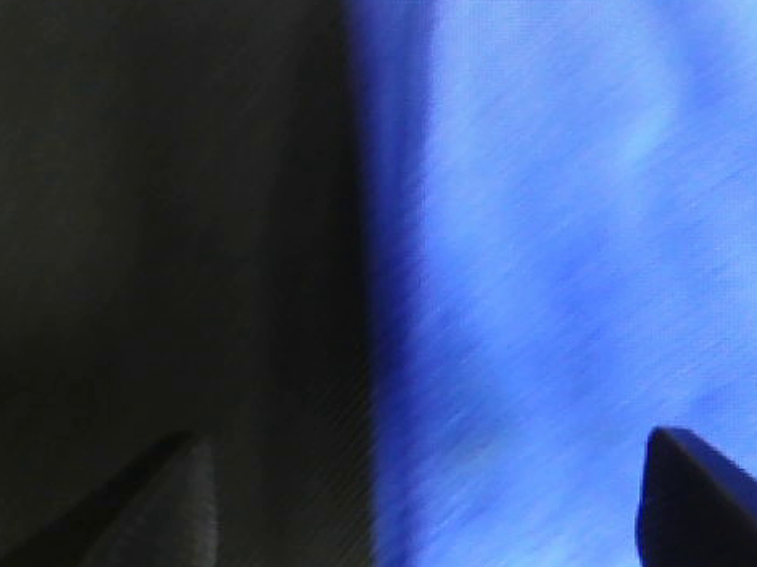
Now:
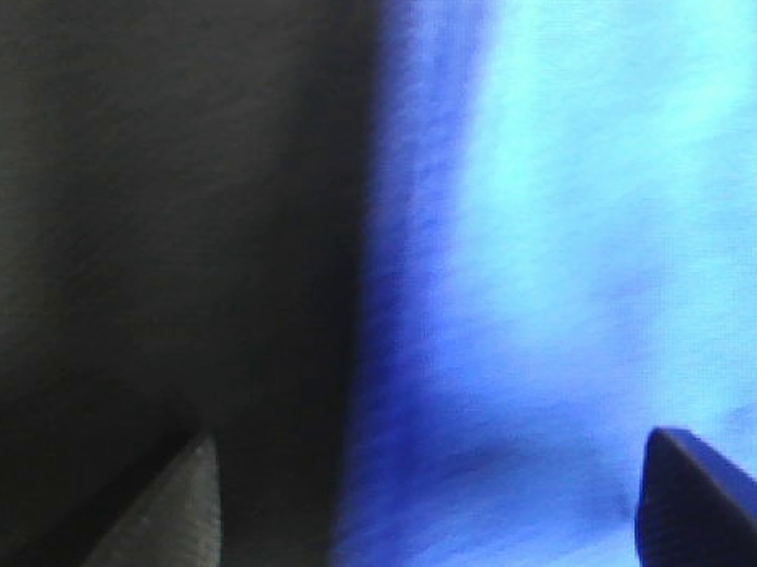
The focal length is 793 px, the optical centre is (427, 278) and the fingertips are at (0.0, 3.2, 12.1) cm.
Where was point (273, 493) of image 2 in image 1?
[314, 475]
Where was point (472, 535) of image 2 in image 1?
[480, 505]
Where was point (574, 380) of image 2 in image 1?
[555, 370]
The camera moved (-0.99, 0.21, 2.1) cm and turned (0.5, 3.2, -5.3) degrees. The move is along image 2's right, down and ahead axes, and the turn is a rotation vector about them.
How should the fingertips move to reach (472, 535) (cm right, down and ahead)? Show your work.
Match in image 1: (480, 505)
Lens distortion: small
Corrected for the turn = (480, 505) rotated by (-0.5, -3.2, 5.3) degrees = (414, 514)
Disparity in x = 414 − 472 = -58 px
Pixels from centre = 414 − 427 = -13 px
Depth = (focal length × move right − pixels from centre × move ahead) / disparity = (793 × (-0.99) − (-13) × 2.1) / (-58) = (-785.07 − (-27.3)) / (-58) = -757.77 / (-58) = 13.1 cm
Right of the camera = (x − centre x) × depth / focal length = (472 − 427) × 13.1 / 793 = 0.7 cm
Down from the camera = (y − centre y) × depth / focal length = (535 − 278) × 13.1 / 793 = 4.2 cm
From the fingertips = (right, down, depth) − fingertips = (0.7, 4.2, 13.1) − (0.0, 3.2, 12.1) = (0.7, 1.0, 1.0) cm
Between the fingers? maybe
